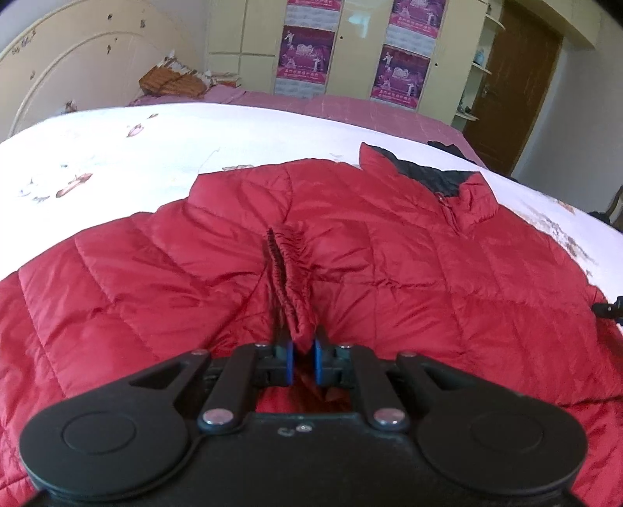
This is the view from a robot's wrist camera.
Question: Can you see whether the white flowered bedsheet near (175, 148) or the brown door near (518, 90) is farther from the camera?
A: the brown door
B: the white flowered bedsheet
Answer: A

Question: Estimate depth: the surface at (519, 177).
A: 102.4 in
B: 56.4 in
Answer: A

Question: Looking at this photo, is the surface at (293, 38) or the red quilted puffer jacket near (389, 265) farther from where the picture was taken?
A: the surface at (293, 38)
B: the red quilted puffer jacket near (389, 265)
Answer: A

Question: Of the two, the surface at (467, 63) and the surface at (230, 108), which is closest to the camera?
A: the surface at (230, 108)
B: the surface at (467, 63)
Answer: A

